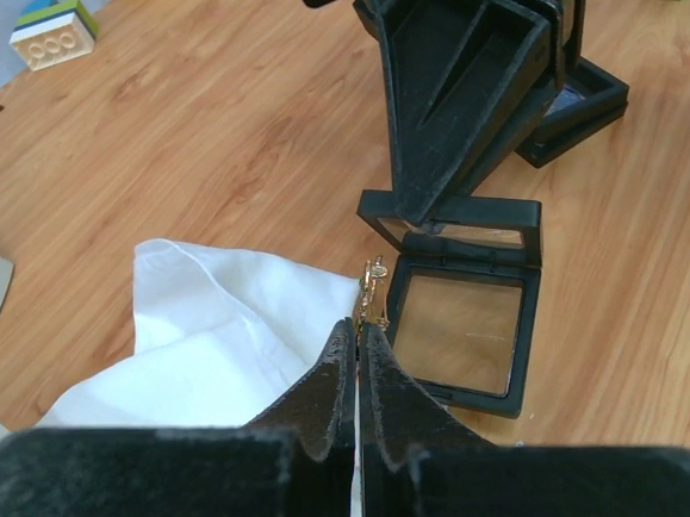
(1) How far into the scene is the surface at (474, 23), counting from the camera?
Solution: About 17.8 cm.
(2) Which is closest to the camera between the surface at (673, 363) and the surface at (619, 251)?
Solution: The surface at (673, 363).
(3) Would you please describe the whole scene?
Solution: Dark gripper jaws at the bottom of the view hold a small gold-coloured item above a light wooden surface. A white cloth lies to the left, and an open black case with clear panels sits to the right. Another black mechanical arm or gripper reaches in from the top, with part of a second black case behind it and some toy bricks in the top left corner.
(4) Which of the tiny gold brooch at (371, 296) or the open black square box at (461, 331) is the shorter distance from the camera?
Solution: The tiny gold brooch.
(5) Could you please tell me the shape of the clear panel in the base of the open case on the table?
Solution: Roughly square
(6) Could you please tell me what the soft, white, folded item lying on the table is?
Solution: A white cloth
